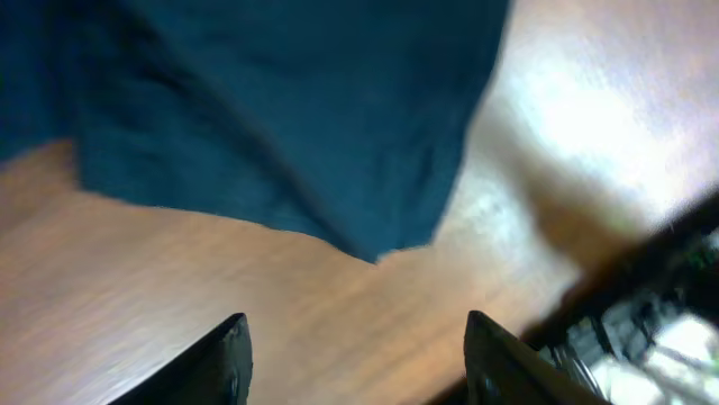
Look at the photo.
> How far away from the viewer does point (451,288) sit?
0.302 m
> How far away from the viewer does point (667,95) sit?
0.298 m
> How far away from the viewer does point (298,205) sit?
0.240 m
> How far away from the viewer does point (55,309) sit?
0.232 m
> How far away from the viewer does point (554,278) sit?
0.327 m
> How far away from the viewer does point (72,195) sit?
0.215 m
